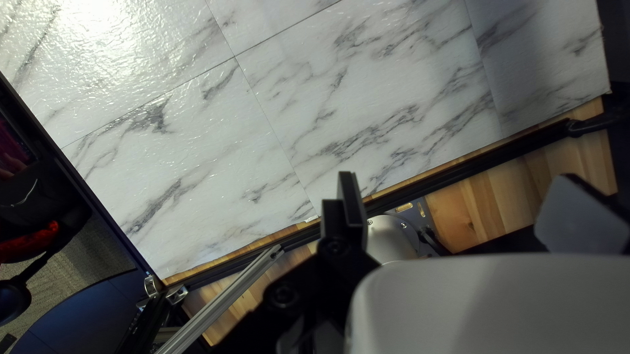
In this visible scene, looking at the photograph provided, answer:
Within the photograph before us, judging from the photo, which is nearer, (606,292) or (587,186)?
(606,292)

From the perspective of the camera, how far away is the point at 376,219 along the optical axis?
0.558 m

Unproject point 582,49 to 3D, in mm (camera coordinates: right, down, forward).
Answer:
(379, -178, 472)

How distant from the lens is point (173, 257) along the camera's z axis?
0.598 m

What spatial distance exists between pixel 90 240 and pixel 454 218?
5.383 ft

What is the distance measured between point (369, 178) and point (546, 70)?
286 millimetres

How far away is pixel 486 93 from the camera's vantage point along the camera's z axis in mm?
495

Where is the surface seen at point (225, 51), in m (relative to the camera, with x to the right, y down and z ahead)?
(-0.109, -0.176, 0.477)

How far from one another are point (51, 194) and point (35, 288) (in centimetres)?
113.0

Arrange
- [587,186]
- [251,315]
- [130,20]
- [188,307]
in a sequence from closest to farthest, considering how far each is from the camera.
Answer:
[251,315] → [587,186] → [130,20] → [188,307]

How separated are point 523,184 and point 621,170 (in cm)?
14.8

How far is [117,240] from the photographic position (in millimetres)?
593

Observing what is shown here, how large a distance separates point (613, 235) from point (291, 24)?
1.424 ft

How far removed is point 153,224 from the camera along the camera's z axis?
22.64 inches

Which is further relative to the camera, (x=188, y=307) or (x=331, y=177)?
(x=188, y=307)

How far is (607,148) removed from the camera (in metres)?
0.530

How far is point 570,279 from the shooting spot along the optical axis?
0.241 ft

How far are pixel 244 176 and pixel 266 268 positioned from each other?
0.154 meters

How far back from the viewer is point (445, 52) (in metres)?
0.476

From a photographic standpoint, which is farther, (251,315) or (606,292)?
(251,315)

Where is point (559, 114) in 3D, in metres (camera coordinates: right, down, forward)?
(0.374, -0.094, 0.506)

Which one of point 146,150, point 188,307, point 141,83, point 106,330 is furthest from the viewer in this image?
point 106,330

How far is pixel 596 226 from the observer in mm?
120
